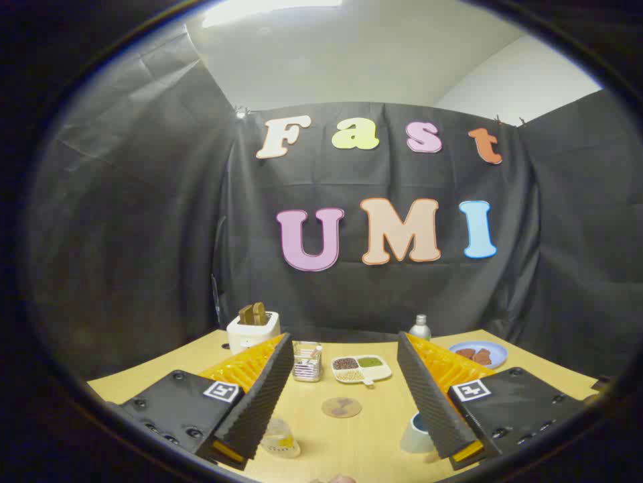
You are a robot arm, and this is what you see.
Question: depth of the spot at pixel (337, 221)
Give it in m.
Answer: 0.920

Question: Determine whether the spot at pixel (242, 177) or the spot at pixel (475, 347) is closer to the camera.
Answer: spot at pixel (475, 347)

Question: If you stretched a string from the spot at pixel (475, 233) straight to the spot at pixel (242, 177), how long would it be (m)?
Answer: 1.133

Question: What's the depth of the spot at pixel (507, 188) in this frame (m)?
Answer: 0.819

